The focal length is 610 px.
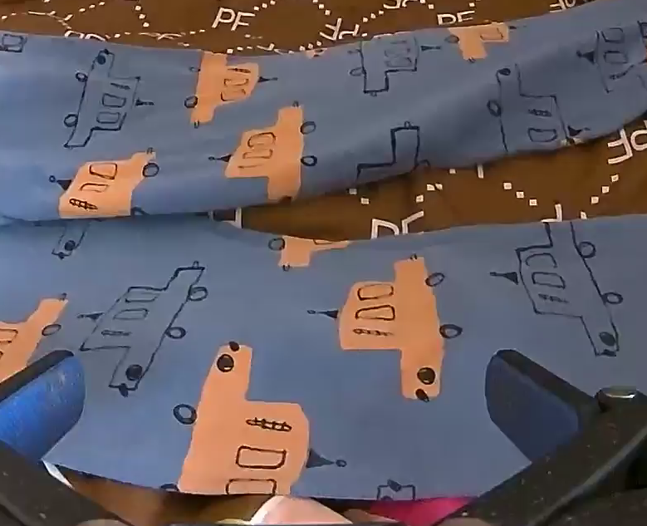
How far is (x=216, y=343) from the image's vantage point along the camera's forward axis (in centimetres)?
24.3

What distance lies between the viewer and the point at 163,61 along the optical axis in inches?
16.78

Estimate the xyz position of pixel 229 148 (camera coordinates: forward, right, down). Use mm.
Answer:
(356, -55, -67)

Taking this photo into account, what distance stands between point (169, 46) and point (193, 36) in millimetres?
36

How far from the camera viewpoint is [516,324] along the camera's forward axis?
239mm

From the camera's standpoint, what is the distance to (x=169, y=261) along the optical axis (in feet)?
1.02

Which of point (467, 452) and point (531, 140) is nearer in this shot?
point (467, 452)

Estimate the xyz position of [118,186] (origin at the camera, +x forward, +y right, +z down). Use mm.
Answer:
(328, -114, -41)

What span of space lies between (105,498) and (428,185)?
23.0 centimetres

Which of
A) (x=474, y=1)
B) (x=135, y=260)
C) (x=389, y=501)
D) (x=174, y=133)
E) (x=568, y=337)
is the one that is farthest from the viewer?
(x=474, y=1)

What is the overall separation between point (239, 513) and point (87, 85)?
32.9cm

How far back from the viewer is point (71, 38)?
16.47 inches

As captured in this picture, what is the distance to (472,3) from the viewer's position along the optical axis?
49.4 cm

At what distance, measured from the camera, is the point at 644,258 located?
267mm

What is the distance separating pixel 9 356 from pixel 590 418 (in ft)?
0.81

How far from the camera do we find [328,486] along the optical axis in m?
0.19

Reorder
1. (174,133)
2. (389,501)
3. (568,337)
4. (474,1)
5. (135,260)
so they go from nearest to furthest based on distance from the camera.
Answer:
1. (389,501)
2. (568,337)
3. (135,260)
4. (174,133)
5. (474,1)

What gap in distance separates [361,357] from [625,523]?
0.583 ft

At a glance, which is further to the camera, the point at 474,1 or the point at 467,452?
the point at 474,1

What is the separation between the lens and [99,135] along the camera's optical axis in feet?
1.25

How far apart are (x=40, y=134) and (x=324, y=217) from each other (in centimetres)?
20.4

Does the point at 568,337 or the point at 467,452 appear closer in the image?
the point at 467,452

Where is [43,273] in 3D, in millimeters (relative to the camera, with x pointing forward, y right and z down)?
(305, -148, 8)
